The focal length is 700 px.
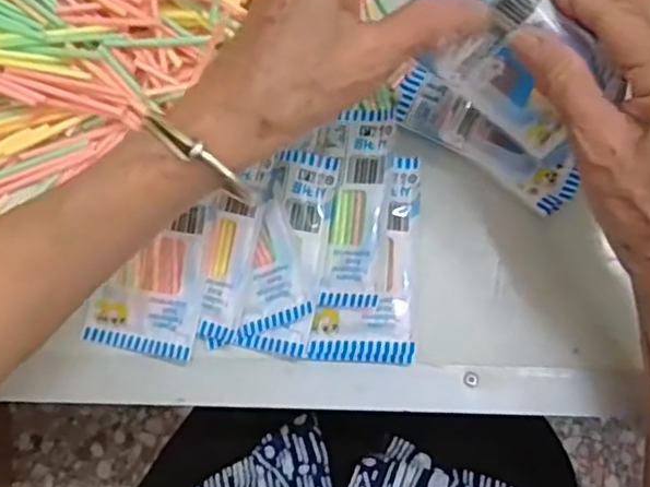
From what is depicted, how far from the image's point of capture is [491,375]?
36.0cm

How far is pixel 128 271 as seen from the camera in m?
0.377

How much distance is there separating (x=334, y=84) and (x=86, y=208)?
103 millimetres

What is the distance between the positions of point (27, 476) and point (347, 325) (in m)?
0.827

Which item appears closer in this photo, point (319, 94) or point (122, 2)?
point (319, 94)

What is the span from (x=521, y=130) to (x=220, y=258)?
16.5 cm

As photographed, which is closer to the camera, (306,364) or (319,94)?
(319,94)

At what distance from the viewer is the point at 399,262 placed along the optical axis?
36.1cm

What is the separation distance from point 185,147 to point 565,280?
0.750 ft

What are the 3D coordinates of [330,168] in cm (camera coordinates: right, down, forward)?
(0.4, -4.0, 37.0)

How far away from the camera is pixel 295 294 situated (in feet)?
1.169

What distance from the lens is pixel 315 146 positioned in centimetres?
38.2

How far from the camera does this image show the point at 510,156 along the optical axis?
0.369m

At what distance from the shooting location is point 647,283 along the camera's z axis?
28.3cm

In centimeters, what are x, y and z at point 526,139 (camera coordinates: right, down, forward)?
(9.8, -5.0, 33.1)

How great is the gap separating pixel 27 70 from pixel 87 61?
0.031 m

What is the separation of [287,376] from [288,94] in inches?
6.59

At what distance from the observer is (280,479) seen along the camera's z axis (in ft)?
1.373

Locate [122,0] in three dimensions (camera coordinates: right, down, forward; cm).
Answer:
(-10.8, -13.2, 38.7)

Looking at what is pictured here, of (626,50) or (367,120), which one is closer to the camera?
(626,50)

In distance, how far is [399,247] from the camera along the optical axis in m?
0.362
